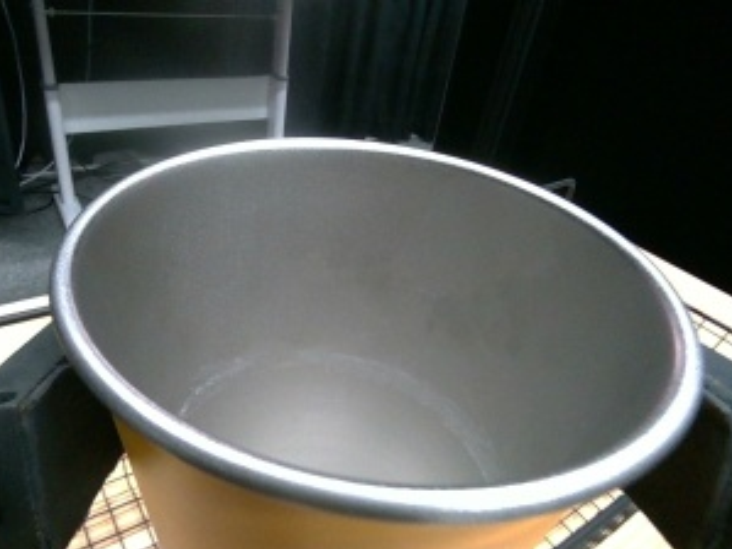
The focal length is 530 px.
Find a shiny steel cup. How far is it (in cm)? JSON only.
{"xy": [383, 349], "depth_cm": 12.2}
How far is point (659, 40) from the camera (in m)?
1.08
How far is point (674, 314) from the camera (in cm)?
6.4
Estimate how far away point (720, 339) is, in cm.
41.8
